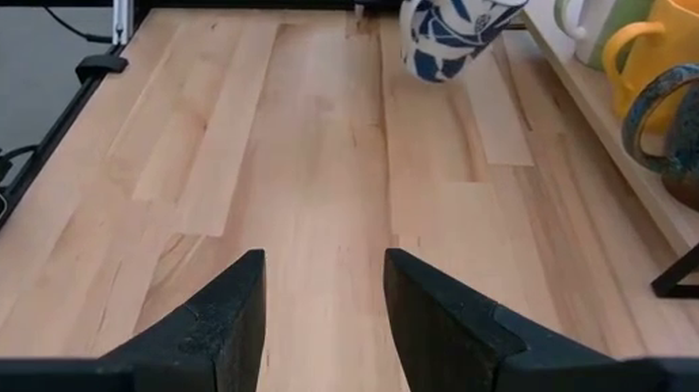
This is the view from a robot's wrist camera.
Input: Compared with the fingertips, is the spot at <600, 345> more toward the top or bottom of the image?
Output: Bottom
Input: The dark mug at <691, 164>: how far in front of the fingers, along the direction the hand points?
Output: 7.2 inches
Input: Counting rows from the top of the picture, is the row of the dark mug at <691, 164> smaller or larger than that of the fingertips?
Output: Smaller
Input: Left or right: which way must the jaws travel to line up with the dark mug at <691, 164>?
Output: Right
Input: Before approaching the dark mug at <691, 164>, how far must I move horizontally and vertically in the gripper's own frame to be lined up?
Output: Right 10.2 inches; down 1.2 inches
